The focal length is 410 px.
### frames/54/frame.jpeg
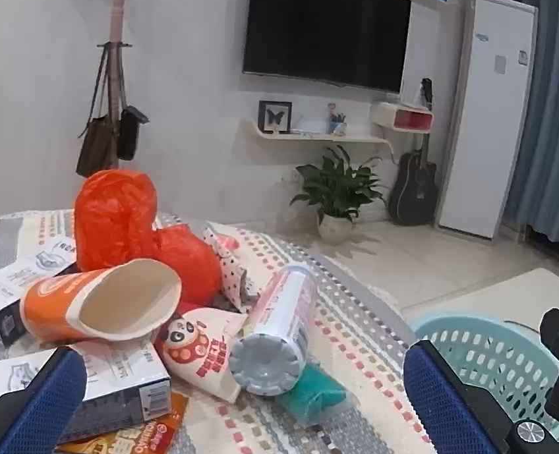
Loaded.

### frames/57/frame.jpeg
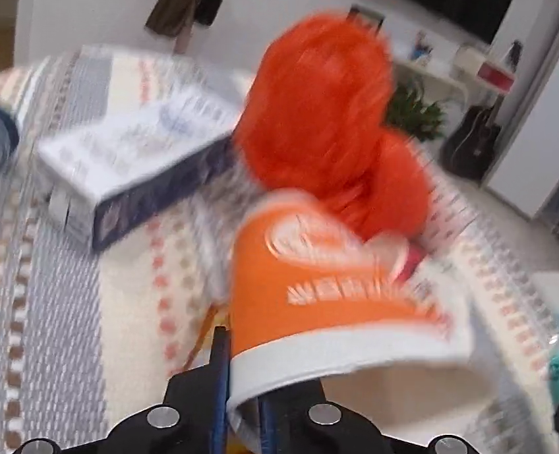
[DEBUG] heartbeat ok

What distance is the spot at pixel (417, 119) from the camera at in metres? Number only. 1.91
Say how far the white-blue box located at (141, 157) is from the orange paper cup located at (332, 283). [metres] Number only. 0.13
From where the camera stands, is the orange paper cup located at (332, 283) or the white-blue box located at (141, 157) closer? orange paper cup
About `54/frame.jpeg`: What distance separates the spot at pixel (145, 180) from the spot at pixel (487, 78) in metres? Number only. 2.64
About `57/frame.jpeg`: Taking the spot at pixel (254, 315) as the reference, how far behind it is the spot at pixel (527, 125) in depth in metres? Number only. 2.12
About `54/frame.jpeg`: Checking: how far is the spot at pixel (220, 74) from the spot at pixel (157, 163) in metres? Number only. 0.53
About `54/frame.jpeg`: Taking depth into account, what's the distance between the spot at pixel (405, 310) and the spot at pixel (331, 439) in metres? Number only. 1.61
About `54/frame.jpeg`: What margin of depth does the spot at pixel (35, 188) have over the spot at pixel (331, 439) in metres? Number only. 1.36
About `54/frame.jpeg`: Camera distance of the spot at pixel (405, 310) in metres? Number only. 1.76
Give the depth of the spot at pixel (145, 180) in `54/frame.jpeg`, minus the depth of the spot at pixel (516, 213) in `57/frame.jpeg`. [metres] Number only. -2.19
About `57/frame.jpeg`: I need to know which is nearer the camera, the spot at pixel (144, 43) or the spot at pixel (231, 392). spot at pixel (231, 392)
